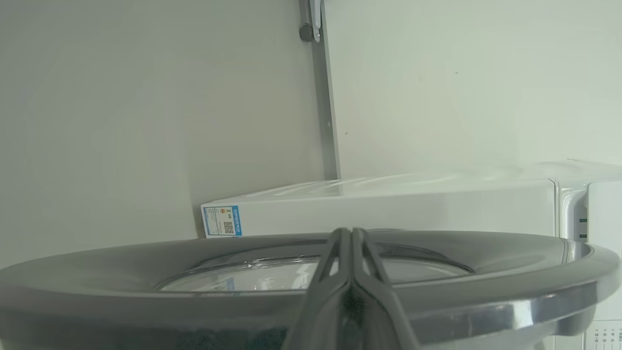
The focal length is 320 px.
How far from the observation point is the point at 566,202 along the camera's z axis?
1.249 feet

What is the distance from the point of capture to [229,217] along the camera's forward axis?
0.69m

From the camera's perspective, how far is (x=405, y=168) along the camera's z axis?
3.286 feet

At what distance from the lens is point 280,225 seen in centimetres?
61.6

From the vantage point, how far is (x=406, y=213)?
483 mm

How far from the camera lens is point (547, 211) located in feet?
1.26
